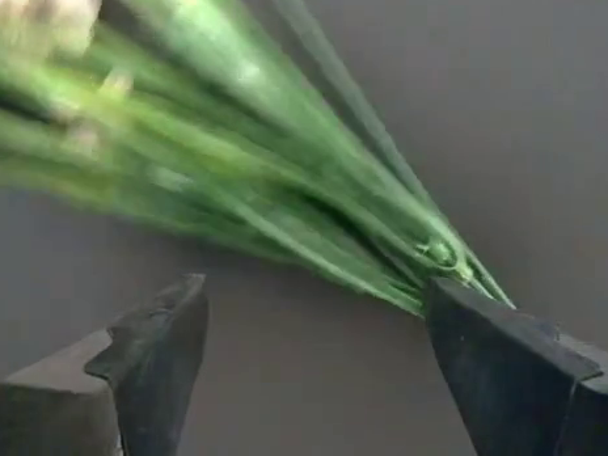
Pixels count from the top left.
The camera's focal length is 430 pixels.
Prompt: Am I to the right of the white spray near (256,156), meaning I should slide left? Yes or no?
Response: yes

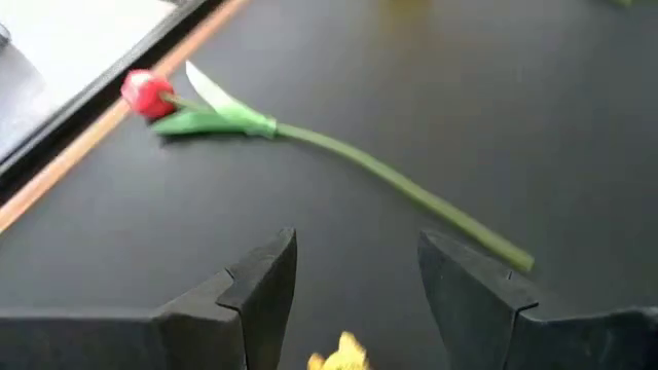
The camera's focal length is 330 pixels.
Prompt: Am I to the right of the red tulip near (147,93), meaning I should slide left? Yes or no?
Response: yes

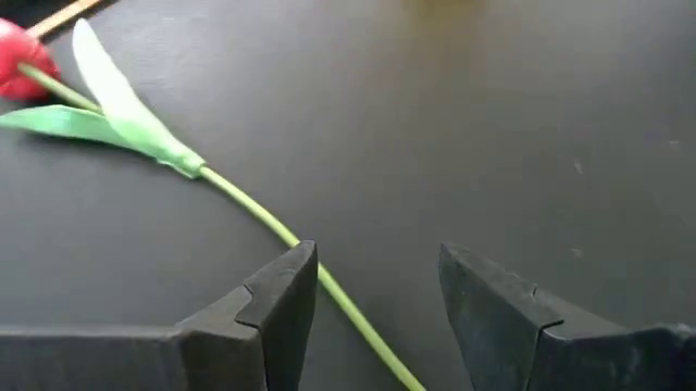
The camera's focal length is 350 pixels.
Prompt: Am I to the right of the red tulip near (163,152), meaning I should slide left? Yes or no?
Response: yes

